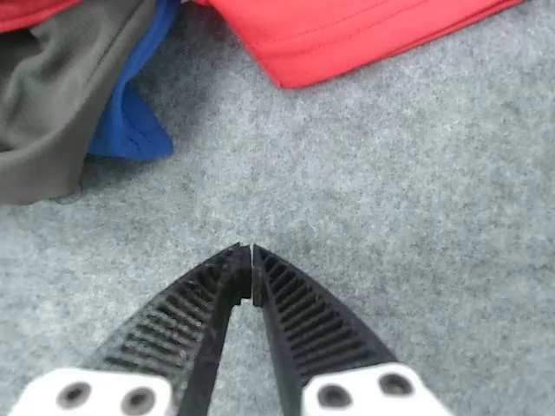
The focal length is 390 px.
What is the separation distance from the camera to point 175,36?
0.465 ft

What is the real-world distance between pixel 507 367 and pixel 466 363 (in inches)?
0.55

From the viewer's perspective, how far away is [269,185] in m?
0.14

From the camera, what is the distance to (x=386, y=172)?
0.14 metres

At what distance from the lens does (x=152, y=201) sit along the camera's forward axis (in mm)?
138

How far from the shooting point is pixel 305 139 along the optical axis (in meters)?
0.14

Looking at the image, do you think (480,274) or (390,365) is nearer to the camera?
(390,365)

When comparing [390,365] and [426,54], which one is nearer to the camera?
[390,365]

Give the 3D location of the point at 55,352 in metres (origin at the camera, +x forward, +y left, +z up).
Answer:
(0.135, 0.074, -0.051)

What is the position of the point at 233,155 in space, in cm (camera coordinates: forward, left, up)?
(13.8, 1.4, 1.7)

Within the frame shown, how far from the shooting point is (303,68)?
130 millimetres

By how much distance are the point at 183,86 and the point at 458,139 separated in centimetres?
9.8

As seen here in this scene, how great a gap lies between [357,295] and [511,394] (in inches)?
2.35

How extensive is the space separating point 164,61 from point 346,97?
0.217 ft

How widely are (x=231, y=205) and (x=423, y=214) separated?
0.217 ft

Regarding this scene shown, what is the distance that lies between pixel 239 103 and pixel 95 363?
95 millimetres

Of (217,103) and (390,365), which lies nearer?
(390,365)

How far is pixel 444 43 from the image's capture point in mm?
139

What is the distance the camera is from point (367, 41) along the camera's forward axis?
0.419 feet

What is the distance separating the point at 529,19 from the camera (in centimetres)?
13.9

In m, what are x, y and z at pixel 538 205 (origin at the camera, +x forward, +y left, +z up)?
(0.134, -0.090, -0.001)
